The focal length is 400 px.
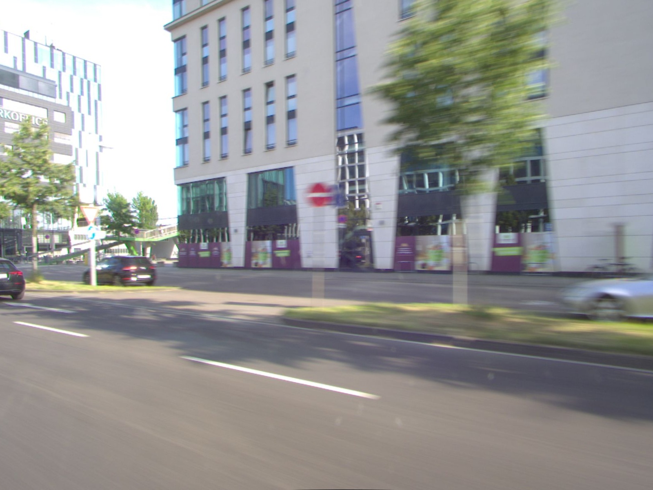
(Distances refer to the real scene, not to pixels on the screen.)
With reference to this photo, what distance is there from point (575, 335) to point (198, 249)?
30279mm

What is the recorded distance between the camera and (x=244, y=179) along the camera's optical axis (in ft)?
98.2

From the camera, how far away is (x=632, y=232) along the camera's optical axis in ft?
55.1

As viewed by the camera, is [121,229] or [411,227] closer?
[411,227]

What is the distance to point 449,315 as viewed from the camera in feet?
27.1

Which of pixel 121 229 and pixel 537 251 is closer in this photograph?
pixel 537 251

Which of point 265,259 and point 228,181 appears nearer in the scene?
point 265,259

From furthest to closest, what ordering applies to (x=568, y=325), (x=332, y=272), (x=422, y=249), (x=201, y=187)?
(x=201, y=187)
(x=332, y=272)
(x=422, y=249)
(x=568, y=325)

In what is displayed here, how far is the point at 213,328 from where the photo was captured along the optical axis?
843 centimetres

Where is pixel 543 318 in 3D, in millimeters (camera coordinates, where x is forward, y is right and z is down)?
(9122, 5064, 1647)

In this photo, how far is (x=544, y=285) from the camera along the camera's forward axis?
1579 cm

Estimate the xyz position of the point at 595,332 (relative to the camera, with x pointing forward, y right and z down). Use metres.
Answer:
(6.84, 4.73, 1.47)

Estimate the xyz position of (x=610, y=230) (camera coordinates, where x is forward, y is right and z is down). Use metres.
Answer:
(17.21, 12.52, -0.64)

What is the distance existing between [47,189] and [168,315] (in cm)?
1330

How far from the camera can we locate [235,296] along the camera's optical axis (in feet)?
48.3

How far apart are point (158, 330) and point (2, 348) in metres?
2.42

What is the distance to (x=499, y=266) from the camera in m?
20.0

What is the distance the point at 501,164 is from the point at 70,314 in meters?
10.7

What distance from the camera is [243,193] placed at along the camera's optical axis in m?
30.0

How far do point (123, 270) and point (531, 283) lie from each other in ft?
58.7

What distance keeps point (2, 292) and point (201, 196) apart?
20348mm

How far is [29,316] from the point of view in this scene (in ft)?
33.2

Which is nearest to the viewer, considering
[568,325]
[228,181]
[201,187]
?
[568,325]
